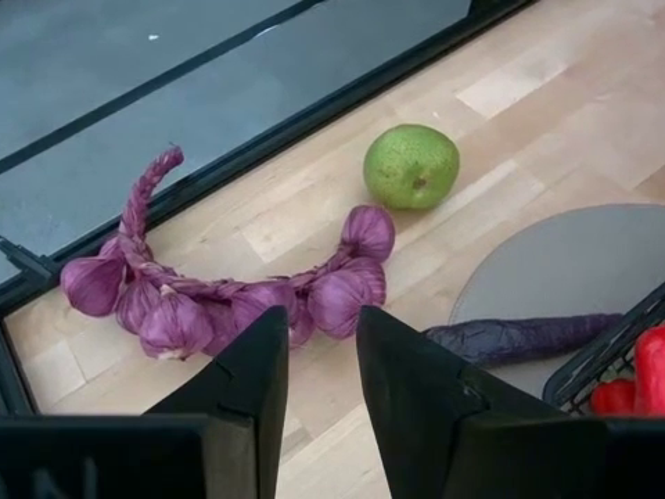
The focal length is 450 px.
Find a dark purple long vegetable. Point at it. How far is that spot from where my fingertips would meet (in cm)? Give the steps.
Where the fingertips would meet: pixel (318, 332), depth ≈ 11.0 cm
Dark purple long vegetable: pixel (522, 333), depth ≈ 32.7 cm
Forward = object depth - fingertip depth = 32.7 - 11.0 = 21.7 cm
Right of the fingertips ≈ 17.1 cm
Down from the fingertips ≈ 3.9 cm
Distance = sqrt(forward^2 + right^2 + down^2) = sqrt(21.7^2 + 17.1^2 + 3.9^2) = 27.9 cm
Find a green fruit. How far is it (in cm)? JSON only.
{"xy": [412, 165], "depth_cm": 37.2}
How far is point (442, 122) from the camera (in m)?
0.48
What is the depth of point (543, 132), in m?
0.46
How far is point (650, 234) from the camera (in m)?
0.39
